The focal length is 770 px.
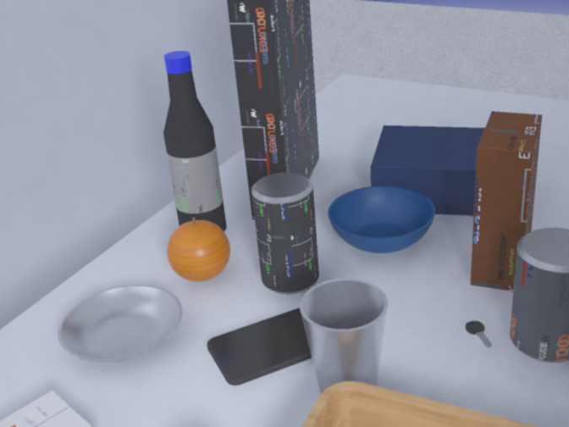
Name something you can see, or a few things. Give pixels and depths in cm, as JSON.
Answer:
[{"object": "box", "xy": [430, 163], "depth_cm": 95.6}, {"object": "can", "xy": [554, 294], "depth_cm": 67.7}, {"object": "cup", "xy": [347, 345], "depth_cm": 64.6}, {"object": "bottle", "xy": [191, 147], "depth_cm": 90.2}]

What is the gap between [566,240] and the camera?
70.0 centimetres

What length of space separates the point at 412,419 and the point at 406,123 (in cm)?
69.5

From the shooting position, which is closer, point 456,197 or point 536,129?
point 536,129

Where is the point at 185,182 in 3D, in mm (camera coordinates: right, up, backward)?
(-118, 37, -925)

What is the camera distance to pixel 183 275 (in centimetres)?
86.4

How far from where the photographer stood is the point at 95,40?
48.44 inches

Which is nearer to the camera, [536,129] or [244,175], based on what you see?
[536,129]

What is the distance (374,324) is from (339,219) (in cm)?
30.7

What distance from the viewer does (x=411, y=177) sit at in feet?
3.14

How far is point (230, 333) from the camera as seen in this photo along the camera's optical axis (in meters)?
0.79

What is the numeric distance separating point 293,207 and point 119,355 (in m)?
0.23

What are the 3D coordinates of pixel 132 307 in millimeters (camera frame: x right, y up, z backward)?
(-166, -102, -841)

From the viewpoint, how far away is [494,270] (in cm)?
81.6

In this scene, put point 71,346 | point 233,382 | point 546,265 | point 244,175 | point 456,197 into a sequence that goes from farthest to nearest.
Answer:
point 244,175 > point 456,197 > point 71,346 > point 233,382 > point 546,265

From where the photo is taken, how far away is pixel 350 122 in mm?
1254

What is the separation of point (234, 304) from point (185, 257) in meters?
0.07

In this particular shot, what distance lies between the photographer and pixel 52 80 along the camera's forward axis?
1.17 meters
